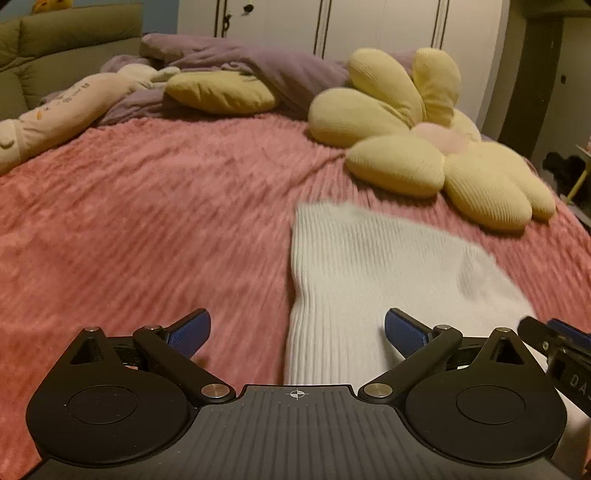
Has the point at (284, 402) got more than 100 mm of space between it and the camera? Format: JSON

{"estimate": false}

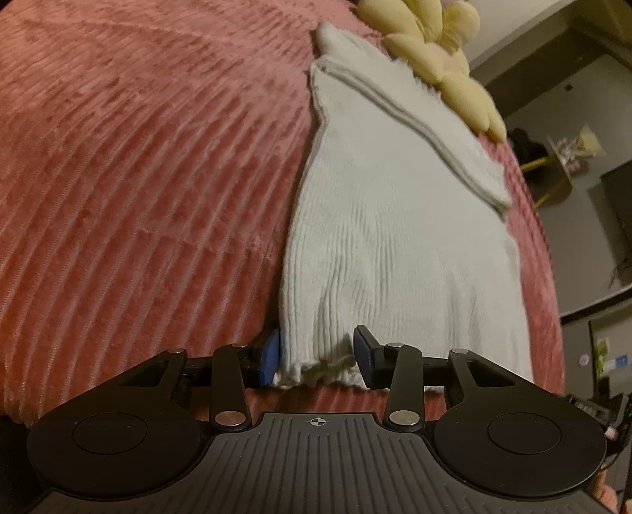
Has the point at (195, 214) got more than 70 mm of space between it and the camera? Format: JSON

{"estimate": true}

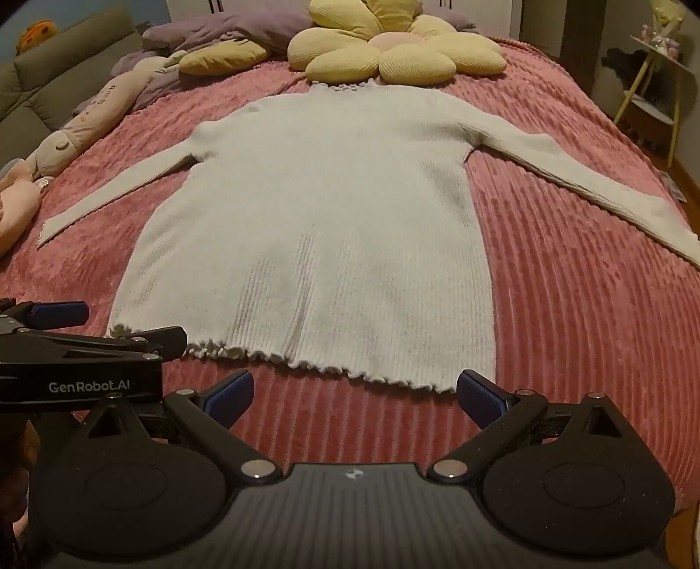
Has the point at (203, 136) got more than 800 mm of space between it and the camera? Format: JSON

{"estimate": false}

